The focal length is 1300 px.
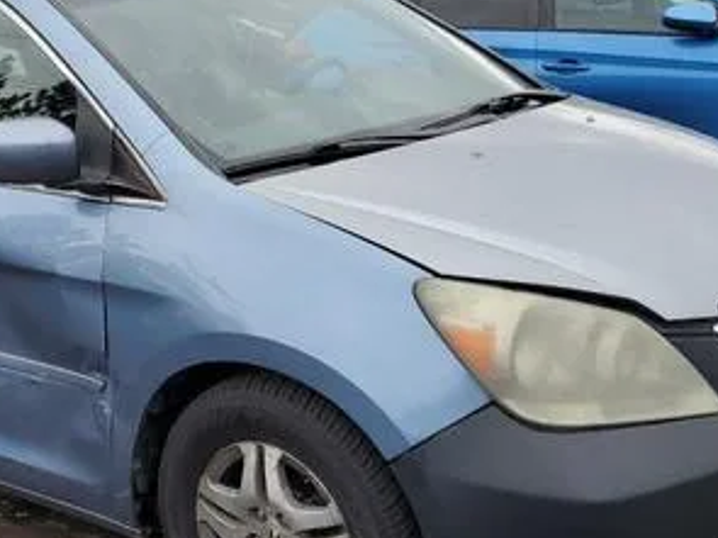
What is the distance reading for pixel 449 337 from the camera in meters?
2.60

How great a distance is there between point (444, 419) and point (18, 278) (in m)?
1.26

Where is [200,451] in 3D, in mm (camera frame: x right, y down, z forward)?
(-361, 417, 2953)

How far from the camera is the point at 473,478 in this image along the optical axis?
2529 mm

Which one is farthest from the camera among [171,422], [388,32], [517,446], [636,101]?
[636,101]

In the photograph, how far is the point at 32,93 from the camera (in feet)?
10.9

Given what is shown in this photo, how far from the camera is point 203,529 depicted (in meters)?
3.02

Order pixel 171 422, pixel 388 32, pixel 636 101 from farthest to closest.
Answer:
1. pixel 636 101
2. pixel 388 32
3. pixel 171 422

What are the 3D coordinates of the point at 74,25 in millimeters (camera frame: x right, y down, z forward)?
(-733, -627, 3308)

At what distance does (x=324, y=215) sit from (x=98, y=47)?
854 millimetres

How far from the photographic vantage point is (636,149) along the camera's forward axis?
3429mm

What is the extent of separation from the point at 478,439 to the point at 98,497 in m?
1.14

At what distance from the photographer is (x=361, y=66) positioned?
3727 mm

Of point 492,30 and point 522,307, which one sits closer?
point 522,307

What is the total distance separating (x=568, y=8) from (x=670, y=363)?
16.0ft

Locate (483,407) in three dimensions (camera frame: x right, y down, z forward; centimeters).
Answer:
(24, 27, 254)

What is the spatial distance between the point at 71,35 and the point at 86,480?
1132mm

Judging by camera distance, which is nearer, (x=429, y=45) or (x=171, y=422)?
(x=171, y=422)

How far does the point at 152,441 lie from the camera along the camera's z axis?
10.2 ft

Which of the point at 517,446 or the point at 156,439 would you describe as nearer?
the point at 517,446

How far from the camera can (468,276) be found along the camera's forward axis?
265 centimetres

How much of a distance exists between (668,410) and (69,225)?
146 centimetres

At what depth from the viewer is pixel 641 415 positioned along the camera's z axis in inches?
101
